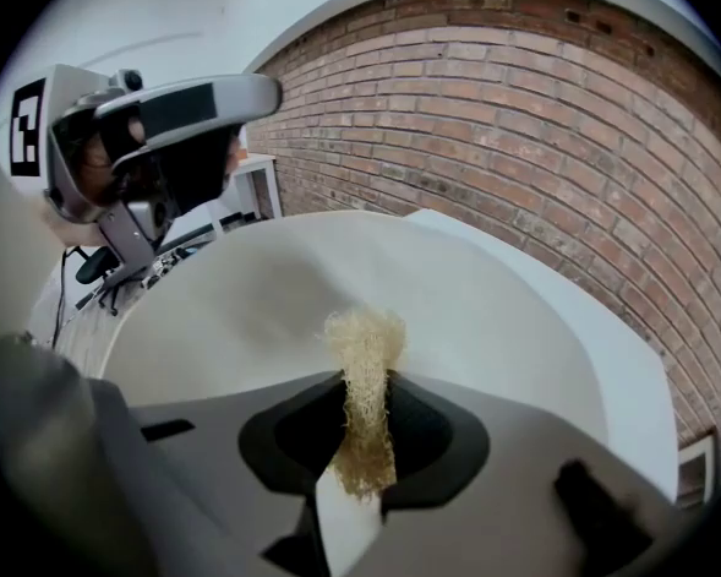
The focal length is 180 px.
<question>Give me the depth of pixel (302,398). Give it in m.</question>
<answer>Its depth is about 0.071 metres.</answer>
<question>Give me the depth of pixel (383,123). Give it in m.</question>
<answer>Its depth is about 0.523 metres.</answer>
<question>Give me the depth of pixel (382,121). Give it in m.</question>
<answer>Its depth is about 0.523 metres.</answer>
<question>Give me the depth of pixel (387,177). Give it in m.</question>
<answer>Its depth is about 0.645 metres.</answer>
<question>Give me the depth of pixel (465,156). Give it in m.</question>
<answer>Its depth is about 0.415 metres.</answer>
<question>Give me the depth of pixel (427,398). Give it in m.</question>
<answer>Its depth is about 0.070 metres.</answer>
